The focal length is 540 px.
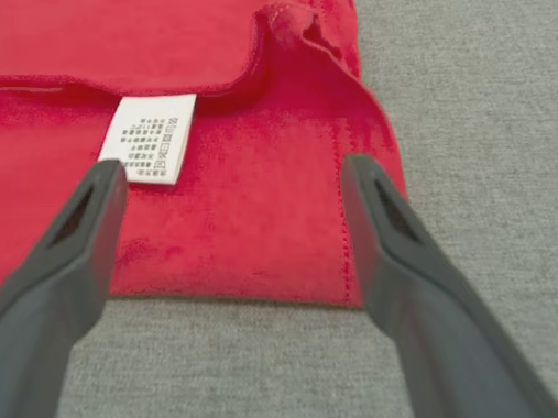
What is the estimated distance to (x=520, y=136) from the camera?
0.196 m

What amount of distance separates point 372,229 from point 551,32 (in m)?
0.190

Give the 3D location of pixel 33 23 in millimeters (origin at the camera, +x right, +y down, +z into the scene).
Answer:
(-108, -81, 222)

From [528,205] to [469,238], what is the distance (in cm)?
2.5

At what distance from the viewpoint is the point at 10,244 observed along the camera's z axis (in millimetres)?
154

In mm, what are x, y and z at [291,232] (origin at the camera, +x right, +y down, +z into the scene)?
(3, 6, 157)

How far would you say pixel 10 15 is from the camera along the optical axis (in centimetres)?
22.7

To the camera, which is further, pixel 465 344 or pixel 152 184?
pixel 152 184

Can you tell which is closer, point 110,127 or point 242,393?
point 242,393

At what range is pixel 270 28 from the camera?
16.2 centimetres

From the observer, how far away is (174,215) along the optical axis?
0.519 feet

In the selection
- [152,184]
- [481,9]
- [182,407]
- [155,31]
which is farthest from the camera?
[481,9]

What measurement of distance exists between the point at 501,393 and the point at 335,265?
85mm

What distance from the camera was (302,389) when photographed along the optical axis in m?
0.144

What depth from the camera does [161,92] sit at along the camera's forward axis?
17.6 centimetres

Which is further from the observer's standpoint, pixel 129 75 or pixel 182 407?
pixel 129 75

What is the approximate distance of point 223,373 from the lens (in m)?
0.145

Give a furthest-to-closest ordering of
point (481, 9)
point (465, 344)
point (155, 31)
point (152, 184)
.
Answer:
point (481, 9) > point (155, 31) > point (152, 184) > point (465, 344)

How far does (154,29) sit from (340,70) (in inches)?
3.64

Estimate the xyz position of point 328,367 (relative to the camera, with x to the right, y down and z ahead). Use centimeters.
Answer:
(1.2, 4.0, 14.7)

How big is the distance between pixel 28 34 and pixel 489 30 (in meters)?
0.196

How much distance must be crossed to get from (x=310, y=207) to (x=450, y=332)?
0.284 ft

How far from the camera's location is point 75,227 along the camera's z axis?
88 mm
